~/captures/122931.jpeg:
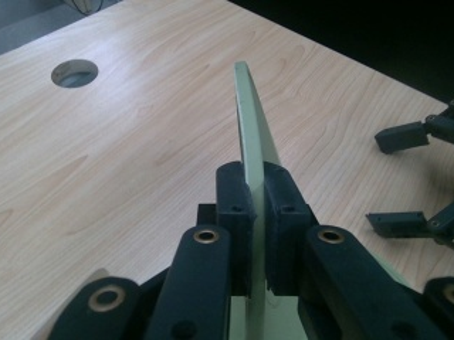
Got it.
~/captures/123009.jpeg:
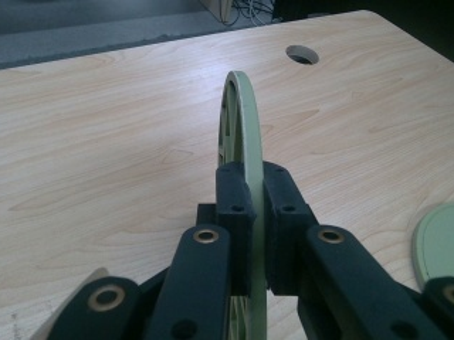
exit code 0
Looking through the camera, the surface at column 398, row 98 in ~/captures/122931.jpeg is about 35 centimeters away.
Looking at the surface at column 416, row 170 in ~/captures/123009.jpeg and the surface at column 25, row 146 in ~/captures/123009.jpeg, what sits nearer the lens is the surface at column 25, row 146 in ~/captures/123009.jpeg.
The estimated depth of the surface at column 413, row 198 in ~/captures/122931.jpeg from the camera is 28 centimeters.
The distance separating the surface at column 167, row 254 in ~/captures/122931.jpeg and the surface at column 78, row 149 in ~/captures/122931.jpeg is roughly 13 centimeters.
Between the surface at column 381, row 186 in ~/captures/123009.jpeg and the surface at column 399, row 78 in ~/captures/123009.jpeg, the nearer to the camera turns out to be the surface at column 381, row 186 in ~/captures/123009.jpeg.
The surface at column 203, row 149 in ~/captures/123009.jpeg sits 30 centimeters from the camera.
